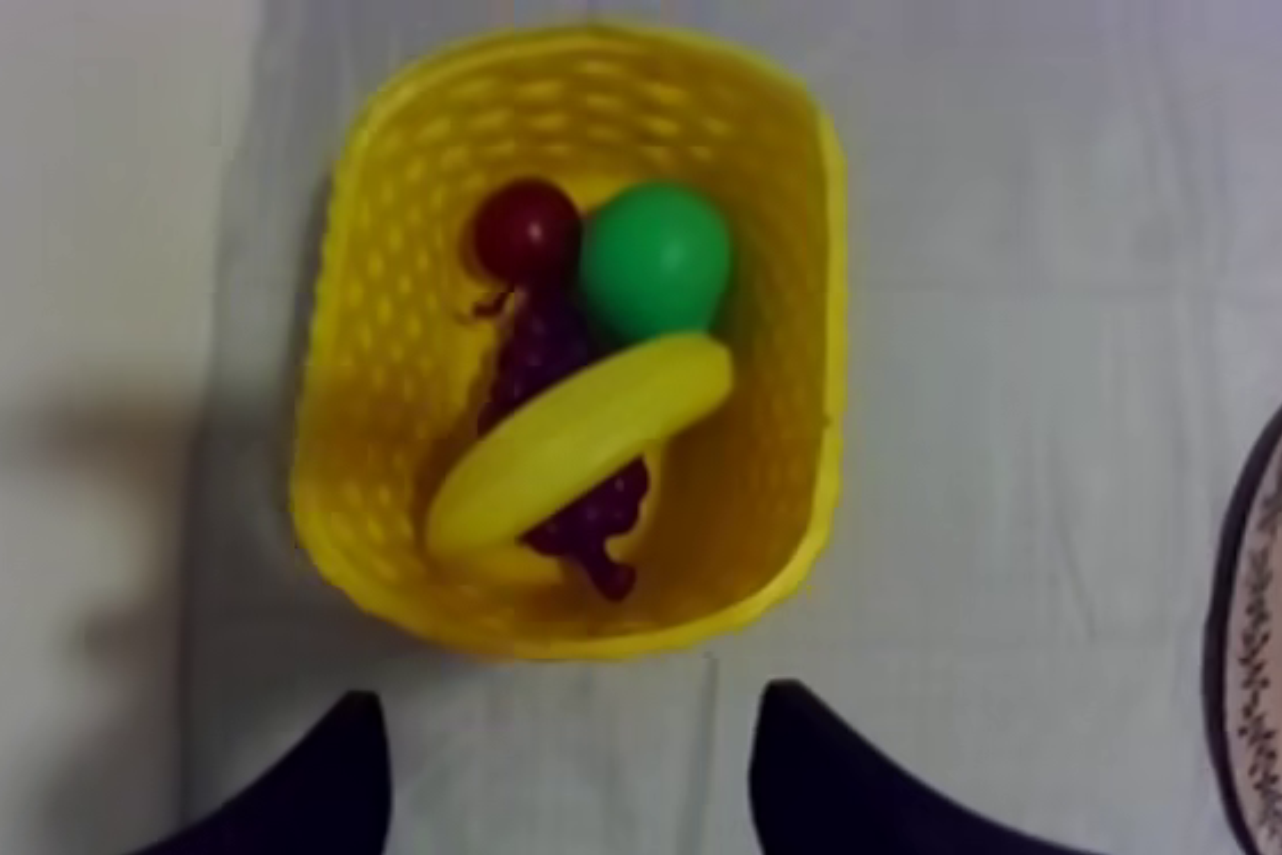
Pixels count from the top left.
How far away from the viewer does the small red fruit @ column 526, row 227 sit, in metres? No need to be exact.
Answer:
0.35 metres
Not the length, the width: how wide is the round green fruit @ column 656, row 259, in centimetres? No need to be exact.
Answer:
6 centimetres
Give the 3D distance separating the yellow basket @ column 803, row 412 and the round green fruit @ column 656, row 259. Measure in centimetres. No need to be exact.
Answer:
8 centimetres
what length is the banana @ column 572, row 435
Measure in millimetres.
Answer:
132 millimetres
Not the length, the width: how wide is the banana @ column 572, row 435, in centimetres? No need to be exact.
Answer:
4 centimetres
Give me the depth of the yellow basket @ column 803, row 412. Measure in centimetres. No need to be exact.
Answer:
29 centimetres
